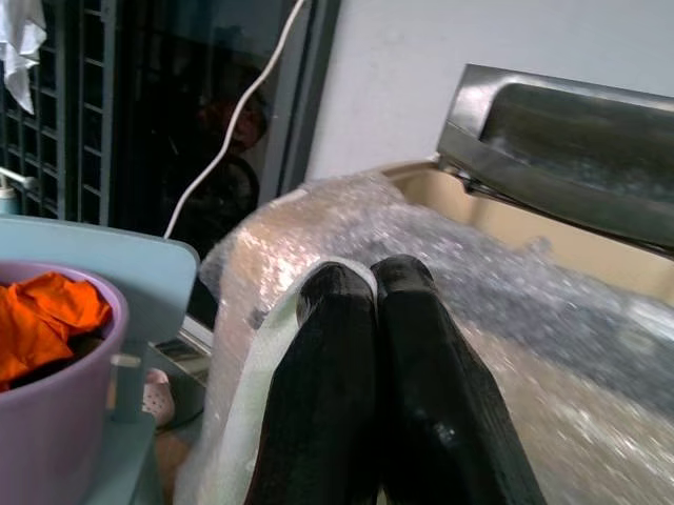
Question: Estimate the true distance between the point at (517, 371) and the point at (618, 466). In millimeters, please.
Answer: 68

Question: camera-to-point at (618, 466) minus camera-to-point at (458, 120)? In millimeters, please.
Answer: -405

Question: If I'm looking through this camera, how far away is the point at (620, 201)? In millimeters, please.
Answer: 544

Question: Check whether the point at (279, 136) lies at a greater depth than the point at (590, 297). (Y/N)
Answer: Y

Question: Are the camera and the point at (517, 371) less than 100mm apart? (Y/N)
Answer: N

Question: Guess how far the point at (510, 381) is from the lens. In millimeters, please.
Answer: 265

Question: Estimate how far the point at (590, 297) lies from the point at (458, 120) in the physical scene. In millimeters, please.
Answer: 419

